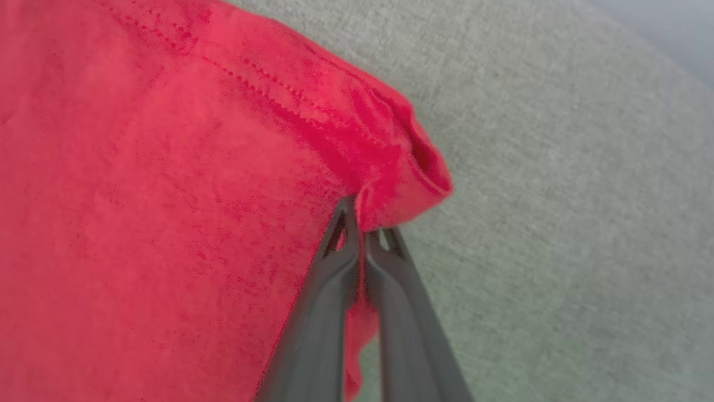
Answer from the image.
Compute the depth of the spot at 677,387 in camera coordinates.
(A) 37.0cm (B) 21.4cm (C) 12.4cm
(C) 12.4cm
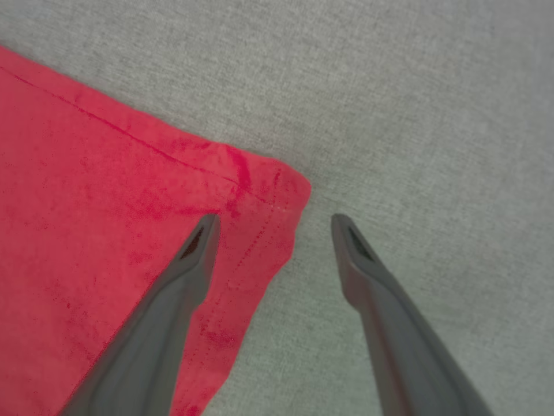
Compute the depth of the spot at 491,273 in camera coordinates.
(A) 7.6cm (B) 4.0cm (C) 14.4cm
(C) 14.4cm
